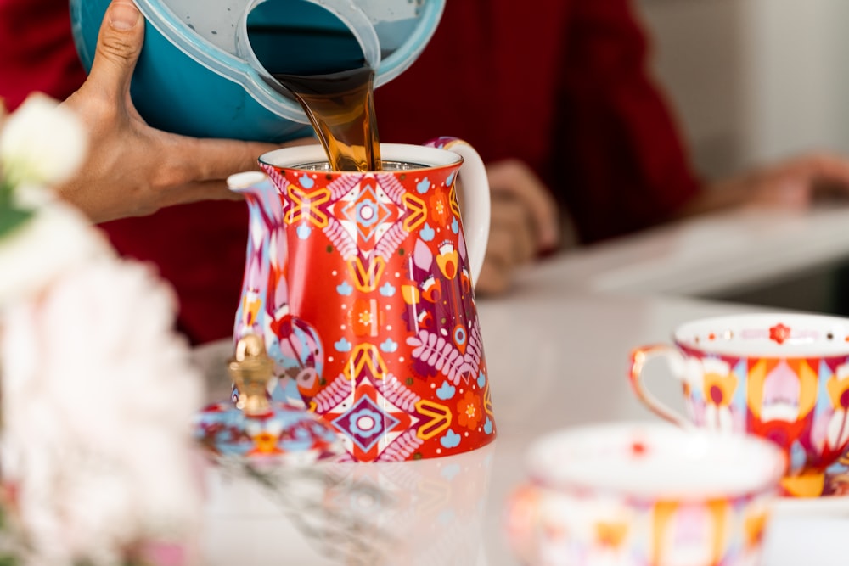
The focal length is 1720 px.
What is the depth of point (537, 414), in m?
0.933
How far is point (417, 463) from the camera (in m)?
0.836
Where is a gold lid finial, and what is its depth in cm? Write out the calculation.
Position in the image: (252, 375)
Edge pixels: (249, 334), (254, 416)
Apparent span = sqrt((254 - 249)**2 + (416 - 334)**2) = 82 px
True span ~ 3.4 cm
Depth = focal length * true span / apparent span = 1720 * 3.4 / 82 = 71.3 cm
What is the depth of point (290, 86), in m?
0.902
